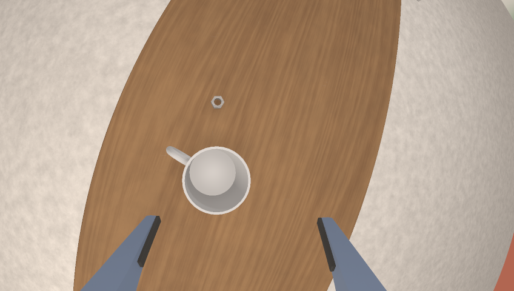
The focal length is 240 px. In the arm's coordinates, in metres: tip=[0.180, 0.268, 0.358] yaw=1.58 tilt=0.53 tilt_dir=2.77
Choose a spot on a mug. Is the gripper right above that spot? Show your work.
Mug: at (214, 179)
Where the gripper would land: (214, 176)
Gap right in the image ≈ -0.001 m
Gap up in the image ≈ -0.006 m
Image right, in the arm's axes = (cos(yaw), sin(yaw)) = (cos(1.58), sin(1.58)) = (-0.009, 1.000)
Image up, in the arm's axes = (-sin(yaw), cos(yaw)) = (-1.000, -0.009)
Move = gap right × image right + gap up × image up = -0.001 × (-0.009, 1.000) + (-0.006) × (-1.000, -0.009) = (0.006, -0.001) m
New position = tip + move = (0.180, 0.268) + (0.006, -0.001) = (0.186, 0.267) m
Length of the move = √(0.006² + (-0.001)²) = 0.006 m
Lined up (within 0.02 m)? 0.006 < 0.02, so yes
